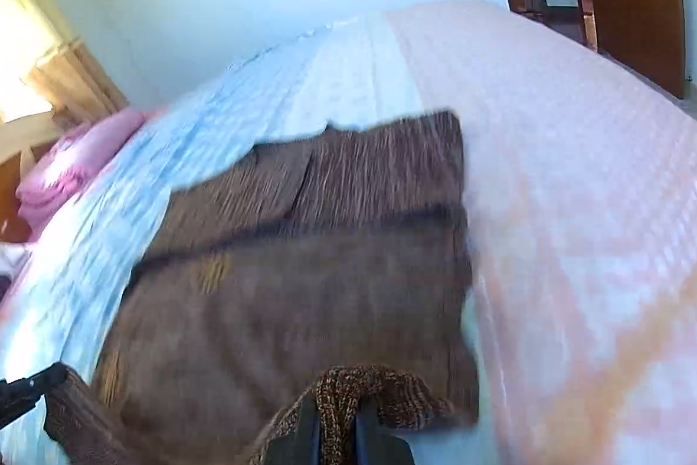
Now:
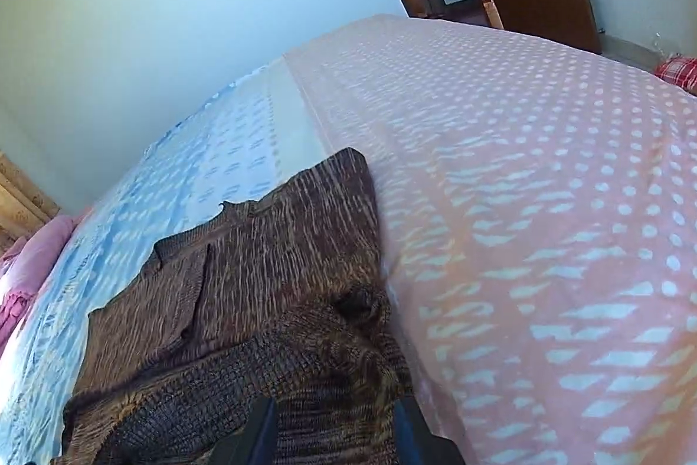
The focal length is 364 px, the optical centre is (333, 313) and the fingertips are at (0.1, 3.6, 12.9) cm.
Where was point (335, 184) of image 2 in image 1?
[433, 133]
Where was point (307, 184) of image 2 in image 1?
[410, 128]
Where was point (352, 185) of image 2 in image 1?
[447, 137]
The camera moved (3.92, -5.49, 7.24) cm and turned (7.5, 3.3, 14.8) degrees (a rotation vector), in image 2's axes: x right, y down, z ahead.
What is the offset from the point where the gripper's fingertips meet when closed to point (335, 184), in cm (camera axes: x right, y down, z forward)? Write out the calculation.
Match in image 1: (433, 133)
Lens distortion: too large to triangulate
Depth by eye ≈ 30.7 cm
Right of the camera ≈ 0.2 cm
Down from the camera ≈ -11.4 cm
Offset = (right, down, depth) - fingertips = (0.2, -11.4, 30.7) - (0.1, 3.6, 12.9) = (0.1, -15.0, 17.8) cm
Between the fingers? no
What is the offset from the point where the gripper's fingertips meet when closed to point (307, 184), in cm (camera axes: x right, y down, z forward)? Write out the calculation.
Match in image 1: (410, 128)
Lens distortion: too large to triangulate
Depth by eye ≈ 32.4 cm
Right of the camera ≈ -2.4 cm
Down from the camera ≈ -12.0 cm
Offset = (right, down, depth) - fingertips = (-2.4, -12.0, 32.4) - (0.1, 3.6, 12.9) = (-2.5, -15.6, 19.5) cm
Between the fingers? no
